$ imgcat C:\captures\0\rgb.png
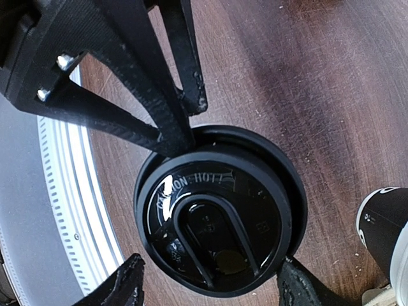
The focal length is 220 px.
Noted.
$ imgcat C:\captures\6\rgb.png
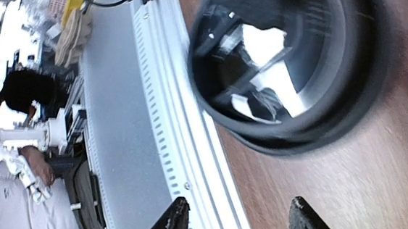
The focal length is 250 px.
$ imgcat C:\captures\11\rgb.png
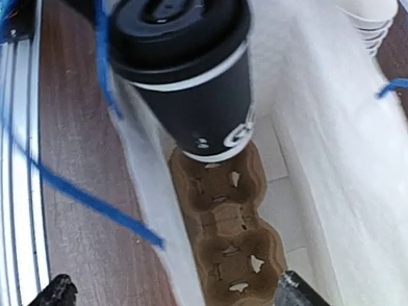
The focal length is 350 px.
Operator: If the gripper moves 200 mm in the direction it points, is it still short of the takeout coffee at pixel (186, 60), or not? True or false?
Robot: false
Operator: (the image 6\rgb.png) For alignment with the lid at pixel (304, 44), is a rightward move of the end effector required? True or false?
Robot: true
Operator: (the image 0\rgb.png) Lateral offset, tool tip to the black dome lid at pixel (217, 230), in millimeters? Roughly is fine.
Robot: 3 to the right
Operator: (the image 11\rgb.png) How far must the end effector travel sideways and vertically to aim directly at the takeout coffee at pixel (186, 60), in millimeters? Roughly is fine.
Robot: 6 to the right, 37 up
